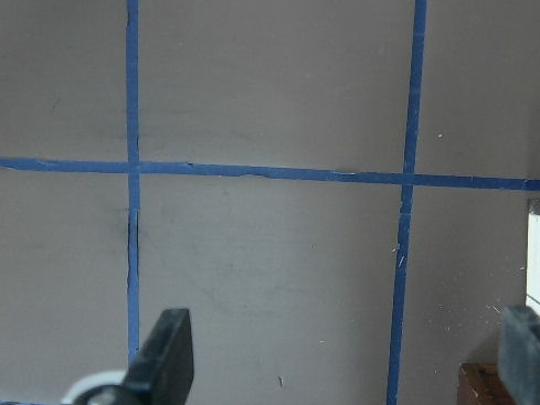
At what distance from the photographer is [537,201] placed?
16.66 inches

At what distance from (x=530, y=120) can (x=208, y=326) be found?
1.090 feet

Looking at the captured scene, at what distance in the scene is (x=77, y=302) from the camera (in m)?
0.49

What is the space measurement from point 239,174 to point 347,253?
116mm

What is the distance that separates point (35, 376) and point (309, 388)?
25.7 cm

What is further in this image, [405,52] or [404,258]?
[404,258]

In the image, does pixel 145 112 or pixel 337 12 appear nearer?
pixel 337 12

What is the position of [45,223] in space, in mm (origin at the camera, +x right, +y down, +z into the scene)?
(-199, 18, 478)

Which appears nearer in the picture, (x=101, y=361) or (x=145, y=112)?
(x=145, y=112)

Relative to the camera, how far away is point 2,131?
468 millimetres

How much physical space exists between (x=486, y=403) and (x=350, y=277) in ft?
0.48

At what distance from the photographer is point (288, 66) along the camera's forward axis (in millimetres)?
429

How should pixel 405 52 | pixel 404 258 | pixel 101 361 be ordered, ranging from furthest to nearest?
pixel 101 361, pixel 404 258, pixel 405 52

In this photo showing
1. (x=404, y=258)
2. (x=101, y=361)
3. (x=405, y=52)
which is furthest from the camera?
(x=101, y=361)

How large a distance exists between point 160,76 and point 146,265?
0.17 meters

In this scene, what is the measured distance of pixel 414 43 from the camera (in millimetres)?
414

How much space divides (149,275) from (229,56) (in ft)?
0.67

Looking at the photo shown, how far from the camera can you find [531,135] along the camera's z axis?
1.361 ft

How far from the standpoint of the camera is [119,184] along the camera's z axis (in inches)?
18.25

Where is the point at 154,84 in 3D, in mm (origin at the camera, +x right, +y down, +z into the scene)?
(-98, -101, 445)

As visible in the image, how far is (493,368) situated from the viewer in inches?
17.40

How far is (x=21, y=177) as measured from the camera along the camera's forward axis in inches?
18.62

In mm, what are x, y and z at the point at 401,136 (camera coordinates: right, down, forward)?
(111, -56, 428)
